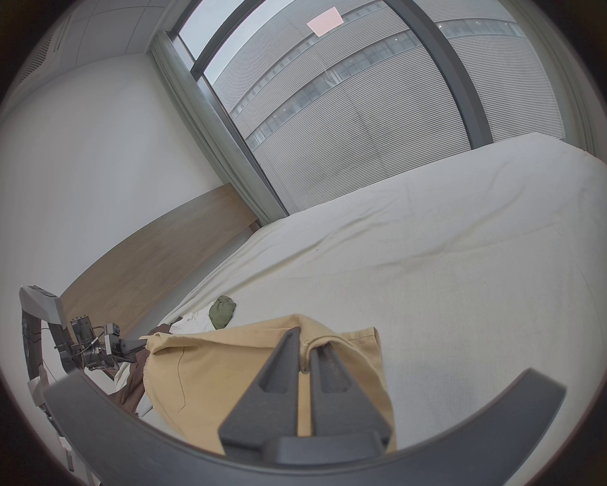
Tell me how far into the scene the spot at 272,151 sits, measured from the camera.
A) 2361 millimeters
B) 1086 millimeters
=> B) 1086 millimeters
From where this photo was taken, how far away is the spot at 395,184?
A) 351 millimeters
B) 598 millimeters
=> B) 598 millimeters
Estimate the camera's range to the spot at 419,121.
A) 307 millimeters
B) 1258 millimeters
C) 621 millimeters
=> C) 621 millimeters
